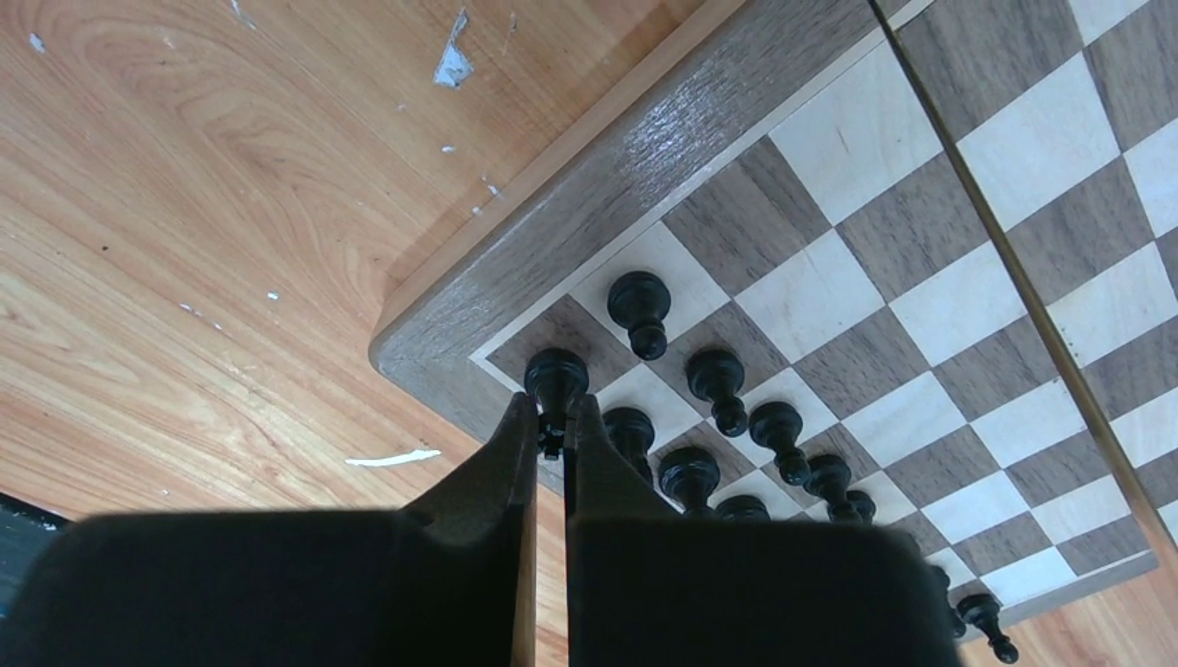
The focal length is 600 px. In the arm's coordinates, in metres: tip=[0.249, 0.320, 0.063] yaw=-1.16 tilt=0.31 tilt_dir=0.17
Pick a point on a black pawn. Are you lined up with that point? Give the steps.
Black pawn: pixel (639, 298)
Spot straight below the gripper: (557, 375)
Error right in the picture: about 0.021 m
Error up in the picture: about 0.025 m
Picture right, in the arm's axes = (cos(yaw), sin(yaw)) = (cos(-1.16), sin(-1.16)) = (0.399, -0.917)
Picture up, in the arm's axes = (-sin(yaw), cos(yaw)) = (0.917, 0.399)
Move = error right * picture right + error up * picture up = 0.021 * (0.399, -0.917) + 0.025 * (0.917, 0.399) = (0.031, -0.009) m
Goal = tip + move = (0.249, 0.320) + (0.031, -0.009) = (0.280, 0.311) m
Length of the move = sqrt(0.031^2 + (-0.009)^2) = 0.032 m
Lined up (within 0.02 m)? 0.032 >= 0.02, so no
